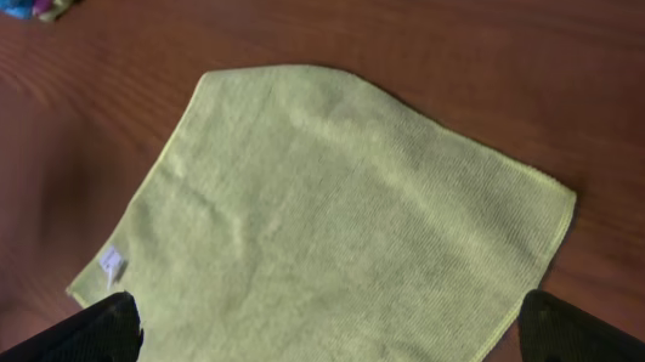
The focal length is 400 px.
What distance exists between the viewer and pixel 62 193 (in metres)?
0.41

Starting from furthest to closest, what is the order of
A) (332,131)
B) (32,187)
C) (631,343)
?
(32,187) → (332,131) → (631,343)

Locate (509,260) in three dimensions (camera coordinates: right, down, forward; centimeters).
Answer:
(11.4, 4.9, 24.0)

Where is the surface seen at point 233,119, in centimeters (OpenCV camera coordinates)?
(-7.7, -5.4, 34.4)

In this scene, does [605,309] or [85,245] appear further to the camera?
[85,245]

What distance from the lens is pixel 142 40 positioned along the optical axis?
41.3 cm

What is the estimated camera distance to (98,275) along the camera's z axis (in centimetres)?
36.6

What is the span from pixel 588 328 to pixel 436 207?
7.59 inches

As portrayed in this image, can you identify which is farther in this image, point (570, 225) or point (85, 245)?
point (85, 245)

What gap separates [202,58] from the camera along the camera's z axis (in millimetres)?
375

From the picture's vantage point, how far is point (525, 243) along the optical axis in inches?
9.38

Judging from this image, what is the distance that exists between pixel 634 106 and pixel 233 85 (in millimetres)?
294

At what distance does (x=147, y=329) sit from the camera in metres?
0.33

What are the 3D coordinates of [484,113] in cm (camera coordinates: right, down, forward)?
(10.9, -4.6, 26.5)

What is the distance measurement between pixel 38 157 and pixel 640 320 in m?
0.55

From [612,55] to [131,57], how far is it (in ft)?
1.39

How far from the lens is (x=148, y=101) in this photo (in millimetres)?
390

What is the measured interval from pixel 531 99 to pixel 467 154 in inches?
2.14

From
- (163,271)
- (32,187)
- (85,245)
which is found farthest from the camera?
(32,187)

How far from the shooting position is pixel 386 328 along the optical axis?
0.26 metres

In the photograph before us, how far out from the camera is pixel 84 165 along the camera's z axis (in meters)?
0.41

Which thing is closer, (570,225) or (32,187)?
(570,225)

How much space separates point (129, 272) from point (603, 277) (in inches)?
14.11
